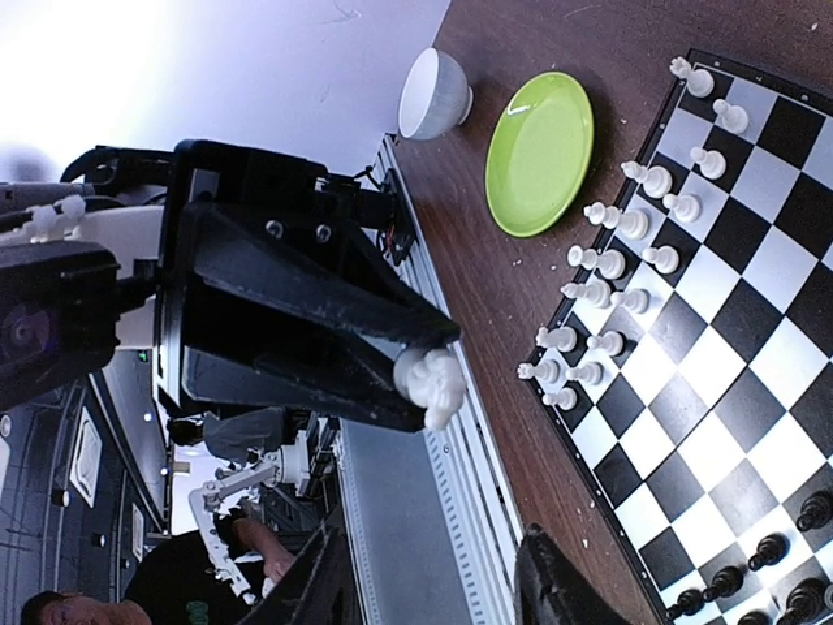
The gripper is lined up with the pawn at pixel (683, 207) once it moves 14.1 cm to the right and 5.4 cm up.
To center on the board at pixel (700, 439), the arm must translate right.
The depth of the board at pixel (700, 439) is 19.7 cm.
Relative to the camera, the pawn at pixel (683, 207) sits at a depth of 21.0 cm.
